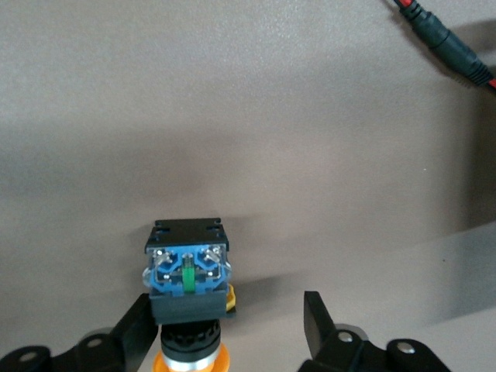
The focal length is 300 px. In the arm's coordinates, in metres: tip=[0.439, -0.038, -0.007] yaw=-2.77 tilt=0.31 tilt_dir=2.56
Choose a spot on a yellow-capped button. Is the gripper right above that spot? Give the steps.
Yellow-capped button: pixel (187, 266)
Spot straight below the gripper: (230, 296)
Offset right in the picture ~ -0.020 m
Offset up in the picture ~ 0.040 m
Picture right, in the arm's axes = (cos(yaw), sin(yaw)) = (cos(-2.77), sin(-2.77)) = (-0.932, -0.363)
Picture up, in the arm's axes = (-sin(yaw), cos(yaw)) = (0.363, -0.932)
Move = offset right * picture right + offset up * picture up = -0.020 * (-0.932, -0.363) + 0.040 * (0.363, -0.932) = (0.033, -0.030) m
Goal = tip + move = (0.439, -0.038) + (0.033, -0.030) = (0.472, -0.068) m
Length of the move = sqrt(0.033**2 + (-0.030)**2) = 0.045 m
Lined up (within 0.02 m)? 0.045 >= 0.02, so no
